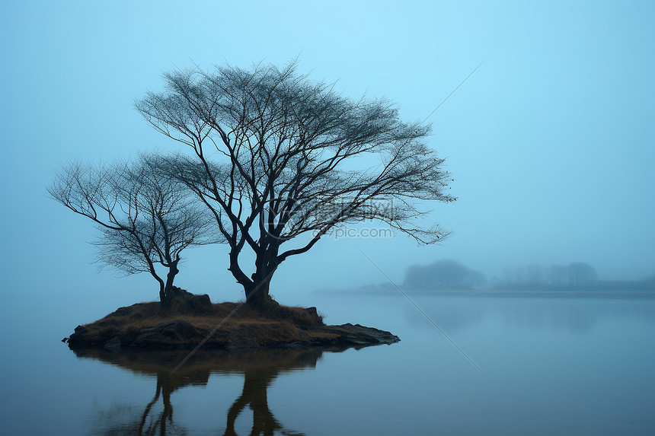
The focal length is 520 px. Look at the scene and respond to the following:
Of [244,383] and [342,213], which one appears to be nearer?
[244,383]

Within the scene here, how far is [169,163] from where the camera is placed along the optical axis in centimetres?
1880

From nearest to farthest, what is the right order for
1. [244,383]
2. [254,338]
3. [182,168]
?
[244,383] → [254,338] → [182,168]

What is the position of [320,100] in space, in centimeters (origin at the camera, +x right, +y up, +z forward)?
(-24, 392, 1722)

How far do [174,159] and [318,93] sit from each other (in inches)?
236

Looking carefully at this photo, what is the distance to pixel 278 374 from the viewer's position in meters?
10.5

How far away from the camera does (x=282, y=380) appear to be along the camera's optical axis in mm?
9945

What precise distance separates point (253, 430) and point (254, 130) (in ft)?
41.3

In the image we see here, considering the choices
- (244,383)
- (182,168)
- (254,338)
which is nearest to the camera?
(244,383)

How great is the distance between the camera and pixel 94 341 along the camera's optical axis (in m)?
15.9

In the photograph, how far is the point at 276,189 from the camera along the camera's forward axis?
19812 millimetres

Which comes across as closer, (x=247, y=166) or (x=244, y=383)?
(x=244, y=383)

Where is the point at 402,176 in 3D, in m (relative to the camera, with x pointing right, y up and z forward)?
(2.74, 1.50, 18.81)

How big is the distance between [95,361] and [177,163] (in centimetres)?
838

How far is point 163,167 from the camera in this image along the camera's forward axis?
18.5 meters

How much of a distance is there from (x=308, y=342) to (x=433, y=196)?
718 cm

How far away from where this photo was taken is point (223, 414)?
7.17 meters

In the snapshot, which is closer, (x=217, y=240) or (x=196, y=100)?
(x=196, y=100)

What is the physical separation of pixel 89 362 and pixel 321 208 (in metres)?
9.57

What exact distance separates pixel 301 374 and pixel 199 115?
10.4 meters

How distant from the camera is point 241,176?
62.3 feet

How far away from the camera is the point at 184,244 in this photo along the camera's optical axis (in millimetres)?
19625

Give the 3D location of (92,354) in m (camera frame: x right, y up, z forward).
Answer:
(-6.25, -3.64, 13.70)
